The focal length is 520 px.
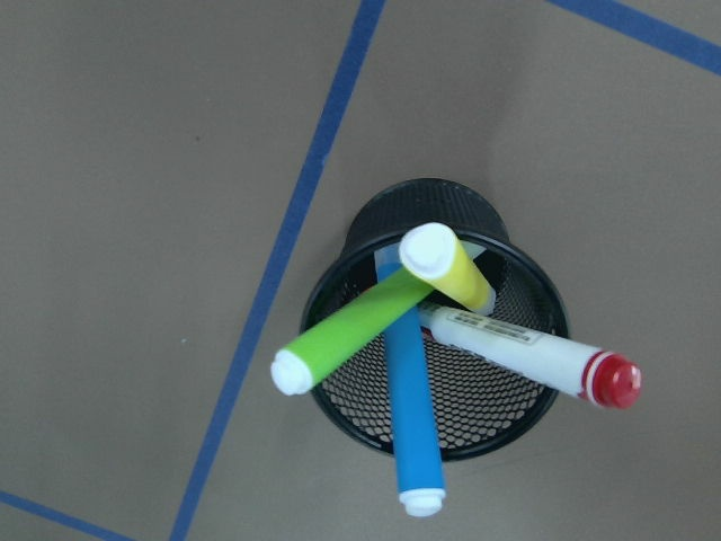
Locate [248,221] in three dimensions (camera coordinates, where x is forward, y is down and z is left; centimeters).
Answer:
(26.2, -2.4, 5.7)

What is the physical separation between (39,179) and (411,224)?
20.6 cm

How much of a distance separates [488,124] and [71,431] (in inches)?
11.80

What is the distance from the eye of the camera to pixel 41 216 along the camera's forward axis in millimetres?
271

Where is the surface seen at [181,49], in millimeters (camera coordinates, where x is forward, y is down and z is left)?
(236, -100, 81)

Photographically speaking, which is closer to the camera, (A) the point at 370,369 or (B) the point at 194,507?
(A) the point at 370,369

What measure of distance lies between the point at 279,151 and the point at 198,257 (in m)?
0.072

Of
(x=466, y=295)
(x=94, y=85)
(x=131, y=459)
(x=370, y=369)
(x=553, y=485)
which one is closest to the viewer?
(x=466, y=295)

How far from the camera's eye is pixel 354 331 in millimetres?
165

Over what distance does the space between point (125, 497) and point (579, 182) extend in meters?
0.328

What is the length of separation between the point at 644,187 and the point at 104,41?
0.846ft

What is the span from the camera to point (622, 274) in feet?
0.833

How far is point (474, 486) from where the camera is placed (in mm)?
305

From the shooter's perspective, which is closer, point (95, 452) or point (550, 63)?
point (550, 63)

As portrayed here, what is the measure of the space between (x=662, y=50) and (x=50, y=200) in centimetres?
29.8

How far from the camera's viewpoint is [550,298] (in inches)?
6.37

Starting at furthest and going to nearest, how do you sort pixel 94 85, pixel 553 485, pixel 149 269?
pixel 553 485
pixel 149 269
pixel 94 85

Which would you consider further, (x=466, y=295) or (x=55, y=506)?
(x=55, y=506)

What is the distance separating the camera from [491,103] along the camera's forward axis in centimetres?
23.2

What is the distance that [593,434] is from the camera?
28.6 centimetres

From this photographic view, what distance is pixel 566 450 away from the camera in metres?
0.291

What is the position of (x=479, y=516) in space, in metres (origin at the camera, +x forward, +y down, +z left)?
(0.313, 0.150, -0.071)

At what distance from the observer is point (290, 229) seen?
0.858ft
